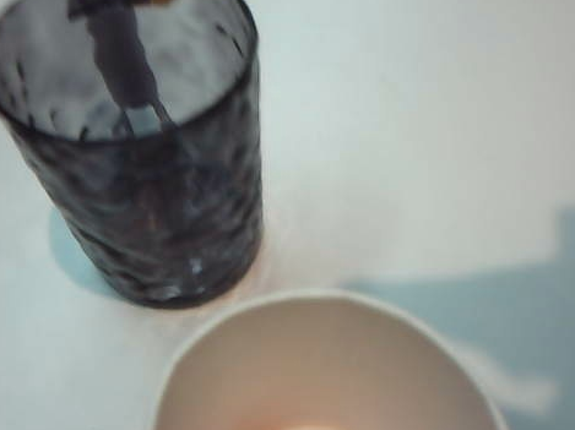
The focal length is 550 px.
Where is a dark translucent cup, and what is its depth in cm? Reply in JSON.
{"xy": [120, 66], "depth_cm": 20.6}
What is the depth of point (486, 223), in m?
0.239
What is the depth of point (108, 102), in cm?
21.5
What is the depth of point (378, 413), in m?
0.157
